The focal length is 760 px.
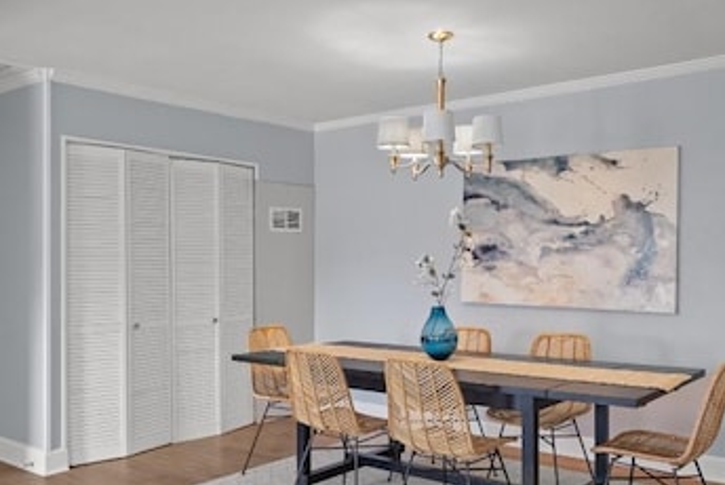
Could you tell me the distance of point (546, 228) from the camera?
5.09 metres

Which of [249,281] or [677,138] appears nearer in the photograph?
[677,138]

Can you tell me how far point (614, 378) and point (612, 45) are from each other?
1879mm

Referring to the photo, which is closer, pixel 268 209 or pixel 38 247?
pixel 38 247

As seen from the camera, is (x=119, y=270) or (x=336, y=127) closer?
(x=119, y=270)

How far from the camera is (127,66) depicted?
4.76m

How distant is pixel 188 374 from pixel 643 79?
12.2 feet

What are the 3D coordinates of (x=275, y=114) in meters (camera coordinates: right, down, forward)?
(-0.69, -1.02, 6.17)

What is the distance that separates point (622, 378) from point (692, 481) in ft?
4.68

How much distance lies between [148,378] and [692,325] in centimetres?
359

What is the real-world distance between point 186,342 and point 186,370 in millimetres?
198

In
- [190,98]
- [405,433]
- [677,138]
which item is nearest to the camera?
[405,433]

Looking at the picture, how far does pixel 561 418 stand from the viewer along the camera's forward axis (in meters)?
3.98

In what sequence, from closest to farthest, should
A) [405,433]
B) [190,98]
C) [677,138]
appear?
[405,433], [677,138], [190,98]

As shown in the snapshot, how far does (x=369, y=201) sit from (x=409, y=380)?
313 centimetres

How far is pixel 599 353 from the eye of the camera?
15.9 ft

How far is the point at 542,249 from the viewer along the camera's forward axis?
5103mm

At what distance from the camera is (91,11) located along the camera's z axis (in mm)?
3698

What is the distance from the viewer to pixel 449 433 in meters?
3.18

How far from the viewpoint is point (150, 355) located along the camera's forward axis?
210 inches

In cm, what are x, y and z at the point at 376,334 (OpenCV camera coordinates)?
(12, 74, 613)

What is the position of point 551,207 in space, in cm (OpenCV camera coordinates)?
(128, -23, 508)

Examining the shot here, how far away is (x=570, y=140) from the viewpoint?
16.5 ft
